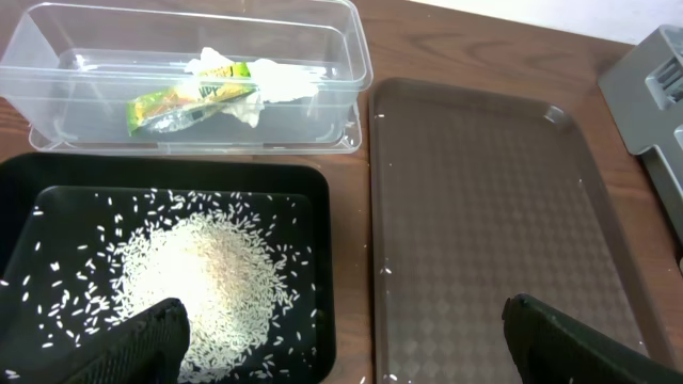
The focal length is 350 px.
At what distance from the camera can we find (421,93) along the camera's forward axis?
457 mm

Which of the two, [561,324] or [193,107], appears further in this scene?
[193,107]

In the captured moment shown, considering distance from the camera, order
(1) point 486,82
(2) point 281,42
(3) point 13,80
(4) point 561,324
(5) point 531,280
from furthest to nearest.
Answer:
(1) point 486,82 > (2) point 281,42 > (5) point 531,280 > (3) point 13,80 > (4) point 561,324

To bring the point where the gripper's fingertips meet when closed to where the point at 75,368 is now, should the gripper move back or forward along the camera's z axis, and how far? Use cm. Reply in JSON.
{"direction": "back", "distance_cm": 3.7}

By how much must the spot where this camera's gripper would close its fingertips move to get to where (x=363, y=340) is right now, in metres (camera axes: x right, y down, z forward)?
(0.018, 0.097, 0.209)

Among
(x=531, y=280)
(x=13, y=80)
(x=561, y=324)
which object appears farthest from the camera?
(x=531, y=280)

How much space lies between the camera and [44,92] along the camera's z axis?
0.272 metres

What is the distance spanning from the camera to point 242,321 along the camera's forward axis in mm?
290

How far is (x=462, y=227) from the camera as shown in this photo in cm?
37.6

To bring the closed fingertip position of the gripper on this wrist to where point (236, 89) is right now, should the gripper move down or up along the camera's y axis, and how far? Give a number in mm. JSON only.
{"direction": "up", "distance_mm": 122}

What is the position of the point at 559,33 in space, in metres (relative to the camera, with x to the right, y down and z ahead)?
(0.381, -0.281, 0.607)

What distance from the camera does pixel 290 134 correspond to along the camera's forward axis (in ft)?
1.209

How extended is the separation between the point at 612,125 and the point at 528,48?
6.92 inches

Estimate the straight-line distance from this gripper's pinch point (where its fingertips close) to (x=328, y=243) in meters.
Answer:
0.216

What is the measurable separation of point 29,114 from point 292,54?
0.855 feet

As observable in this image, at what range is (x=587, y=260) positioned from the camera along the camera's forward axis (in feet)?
1.268

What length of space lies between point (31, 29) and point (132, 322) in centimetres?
38.5

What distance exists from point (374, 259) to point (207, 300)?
0.502 feet

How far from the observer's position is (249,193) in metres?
0.348

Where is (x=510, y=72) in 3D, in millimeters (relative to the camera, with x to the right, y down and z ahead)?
(254, -185, 528)

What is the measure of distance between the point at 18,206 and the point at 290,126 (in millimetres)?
245

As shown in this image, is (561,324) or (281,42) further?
(281,42)

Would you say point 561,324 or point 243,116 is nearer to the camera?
point 561,324

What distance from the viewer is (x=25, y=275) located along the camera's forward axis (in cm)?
27.6

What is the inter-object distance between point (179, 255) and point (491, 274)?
0.302m

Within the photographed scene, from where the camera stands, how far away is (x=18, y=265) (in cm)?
27.9

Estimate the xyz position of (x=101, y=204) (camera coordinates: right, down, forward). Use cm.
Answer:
(-22.2, 1.1, 31.5)
